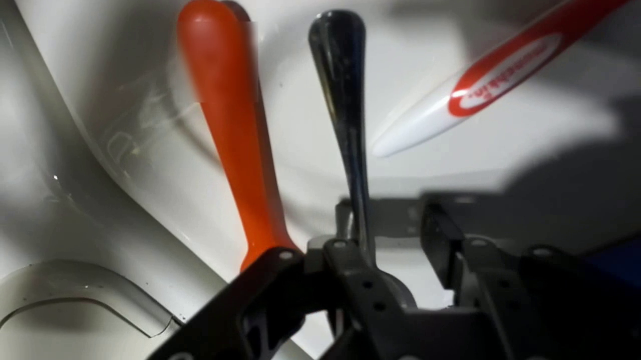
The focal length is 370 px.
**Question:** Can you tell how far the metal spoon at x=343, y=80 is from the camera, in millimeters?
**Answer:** That's 136 mm.

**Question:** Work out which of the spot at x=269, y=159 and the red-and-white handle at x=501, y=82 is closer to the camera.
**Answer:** The nearer one is the red-and-white handle at x=501, y=82.

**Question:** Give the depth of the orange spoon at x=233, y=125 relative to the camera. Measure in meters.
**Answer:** It's roughly 0.146 m from the lens.

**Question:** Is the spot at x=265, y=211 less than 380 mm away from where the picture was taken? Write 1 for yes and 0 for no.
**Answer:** 1

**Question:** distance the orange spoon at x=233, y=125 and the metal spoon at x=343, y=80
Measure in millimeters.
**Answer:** Around 47 mm.

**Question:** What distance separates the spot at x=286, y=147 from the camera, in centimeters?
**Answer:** The depth is 15.8 cm.

